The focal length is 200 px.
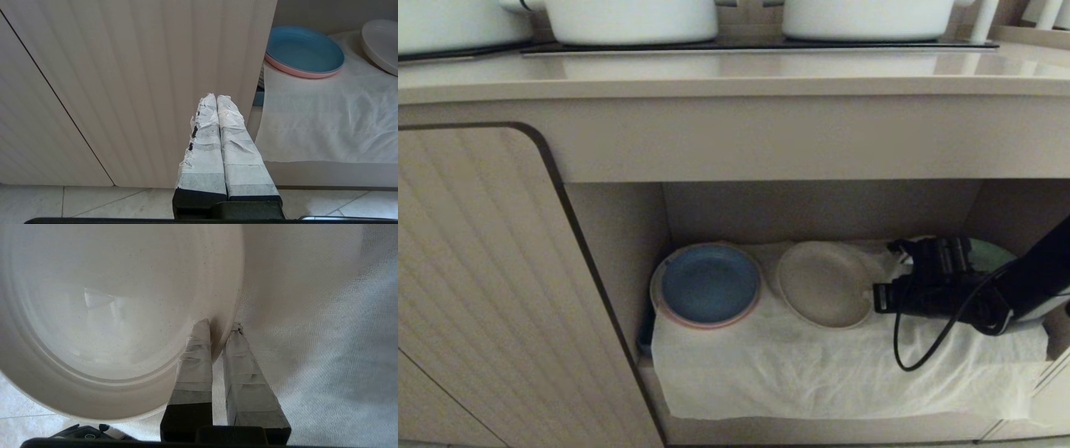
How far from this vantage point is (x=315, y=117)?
465 millimetres

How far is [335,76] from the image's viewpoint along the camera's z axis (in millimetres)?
453

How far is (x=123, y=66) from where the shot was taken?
35.4 cm

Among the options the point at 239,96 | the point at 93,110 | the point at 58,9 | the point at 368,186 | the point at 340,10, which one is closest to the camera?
the point at 58,9

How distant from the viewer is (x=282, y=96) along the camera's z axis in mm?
442

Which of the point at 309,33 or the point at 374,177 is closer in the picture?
the point at 309,33

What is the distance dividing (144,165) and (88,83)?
0.31 metres

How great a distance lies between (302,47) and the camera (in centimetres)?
52.7

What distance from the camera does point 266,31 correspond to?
306mm

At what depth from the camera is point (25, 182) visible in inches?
29.31

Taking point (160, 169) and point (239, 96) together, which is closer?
point (239, 96)

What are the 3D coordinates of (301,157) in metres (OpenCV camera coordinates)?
(0.286, 0.124, 0.573)

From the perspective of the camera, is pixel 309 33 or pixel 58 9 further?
pixel 309 33

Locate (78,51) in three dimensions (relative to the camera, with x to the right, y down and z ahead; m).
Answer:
(-0.206, -0.106, 0.336)

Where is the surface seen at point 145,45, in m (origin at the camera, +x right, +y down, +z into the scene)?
(-0.088, -0.112, 0.326)

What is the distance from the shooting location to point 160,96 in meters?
0.40

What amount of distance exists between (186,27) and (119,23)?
0.10 metres

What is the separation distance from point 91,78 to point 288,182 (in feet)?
2.21

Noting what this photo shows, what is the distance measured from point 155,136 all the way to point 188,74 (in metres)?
0.21

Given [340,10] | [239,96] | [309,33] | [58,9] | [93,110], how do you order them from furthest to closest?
1. [340,10]
2. [309,33]
3. [93,110]
4. [239,96]
5. [58,9]

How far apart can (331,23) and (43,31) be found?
0.76 metres

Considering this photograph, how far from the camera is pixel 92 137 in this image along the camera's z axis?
510 millimetres

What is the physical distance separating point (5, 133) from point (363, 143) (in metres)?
0.93
